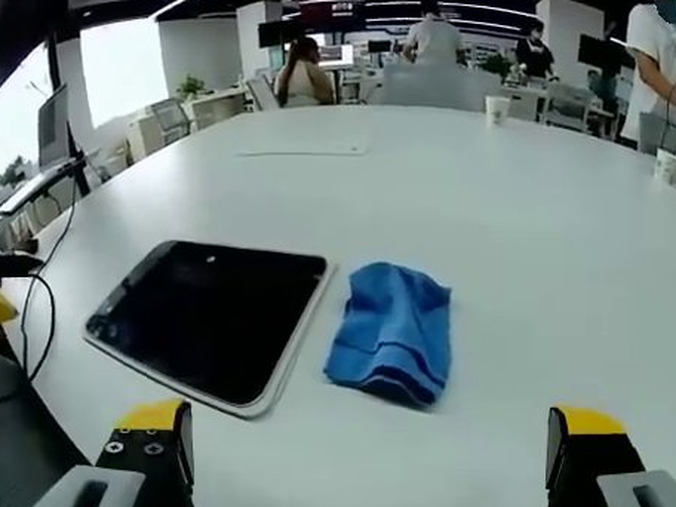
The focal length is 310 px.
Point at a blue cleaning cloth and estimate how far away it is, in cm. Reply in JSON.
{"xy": [390, 331], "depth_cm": 19.4}
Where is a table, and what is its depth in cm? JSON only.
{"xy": [529, 237], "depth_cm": 30.4}
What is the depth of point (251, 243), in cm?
31.8
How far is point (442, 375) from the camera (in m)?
0.183
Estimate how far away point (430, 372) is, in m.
0.178
